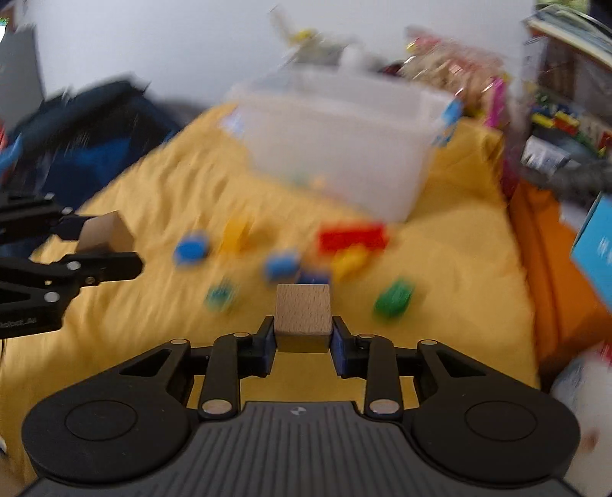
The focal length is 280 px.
Query: Not the pixel distance, the real one: how far is pixel 145,130 from the pale wooden cube located at 303,317? No need to be exact. Write numbers in words.
Result: eighty-one centimetres
Query: Tell me if the pale wooden cube located at 303,317 is beyond 20 centimetres from the camera.
Result: no
Query: Using depth, how far is pixel 313,369 from the yellow quilt located at 440,268? No need to be exact. Write numbers in words.
Result: seventeen centimetres
